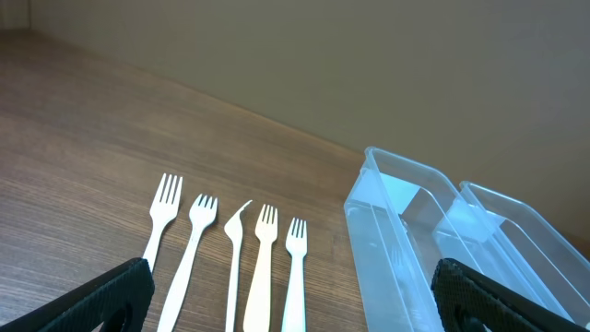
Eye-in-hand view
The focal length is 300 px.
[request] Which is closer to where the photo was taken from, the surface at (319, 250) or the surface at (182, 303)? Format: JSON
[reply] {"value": "surface at (182, 303)"}
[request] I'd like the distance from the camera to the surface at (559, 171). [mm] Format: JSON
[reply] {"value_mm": 629}
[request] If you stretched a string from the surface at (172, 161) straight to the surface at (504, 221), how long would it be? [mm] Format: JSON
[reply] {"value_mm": 507}
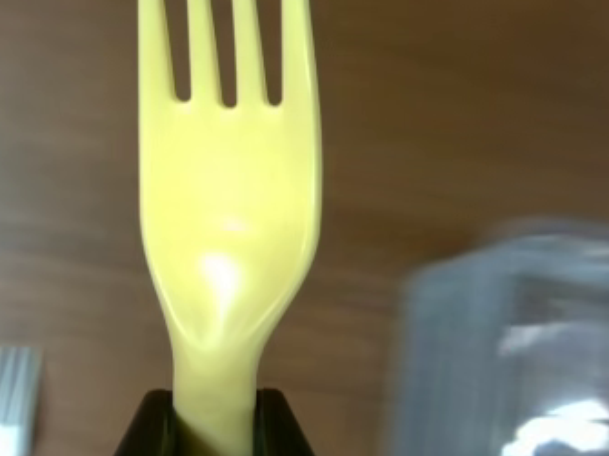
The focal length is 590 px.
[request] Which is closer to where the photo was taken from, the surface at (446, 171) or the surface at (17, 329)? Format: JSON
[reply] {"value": "surface at (17, 329)"}
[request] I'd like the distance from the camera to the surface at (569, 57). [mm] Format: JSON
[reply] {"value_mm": 352}
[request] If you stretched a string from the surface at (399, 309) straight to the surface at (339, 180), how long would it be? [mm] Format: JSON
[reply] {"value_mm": 73}
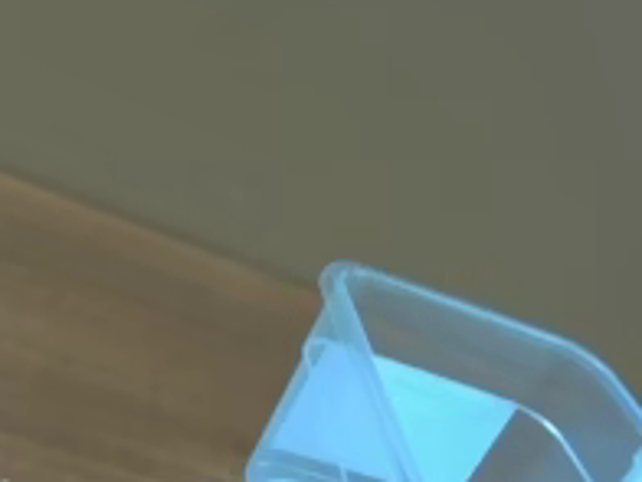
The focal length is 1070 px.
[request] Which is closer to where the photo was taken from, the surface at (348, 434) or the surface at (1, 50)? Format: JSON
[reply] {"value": "surface at (348, 434)"}
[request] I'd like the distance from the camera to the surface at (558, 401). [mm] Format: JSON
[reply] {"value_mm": 469}
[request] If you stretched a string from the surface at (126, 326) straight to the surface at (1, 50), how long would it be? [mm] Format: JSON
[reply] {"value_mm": 180}
